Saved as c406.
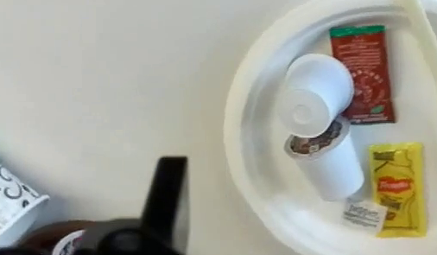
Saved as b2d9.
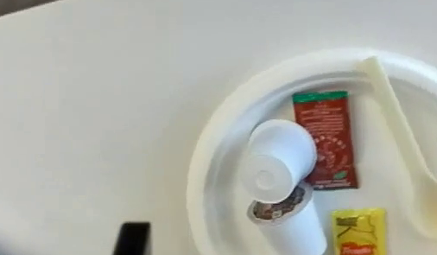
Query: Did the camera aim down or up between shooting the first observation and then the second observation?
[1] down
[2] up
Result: 2
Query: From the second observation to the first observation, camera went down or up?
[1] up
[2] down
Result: 2
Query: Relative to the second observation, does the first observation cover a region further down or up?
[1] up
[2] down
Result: 2
